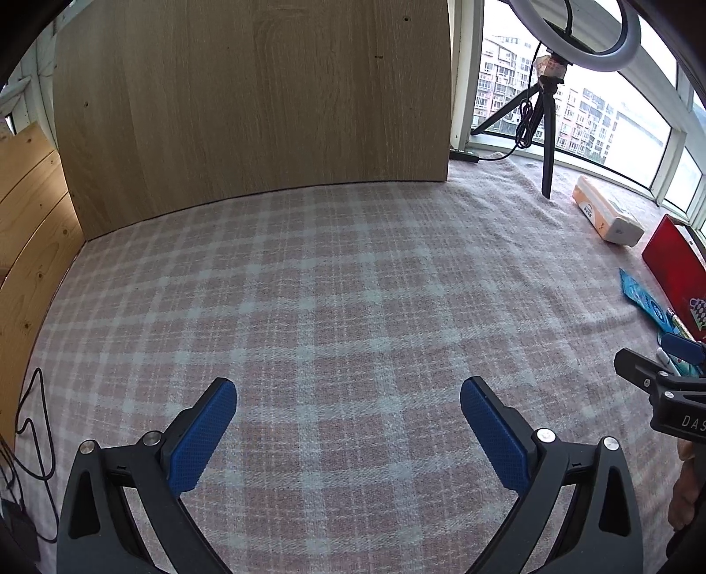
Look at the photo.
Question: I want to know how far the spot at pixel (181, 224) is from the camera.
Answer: I'd estimate 26.9 centimetres.

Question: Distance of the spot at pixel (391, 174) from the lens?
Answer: The camera is 29.4 centimetres from the spot at pixel (391, 174).

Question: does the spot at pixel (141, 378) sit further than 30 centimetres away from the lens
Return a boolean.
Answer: false

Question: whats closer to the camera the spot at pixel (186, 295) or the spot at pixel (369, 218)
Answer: The spot at pixel (186, 295), it seems.

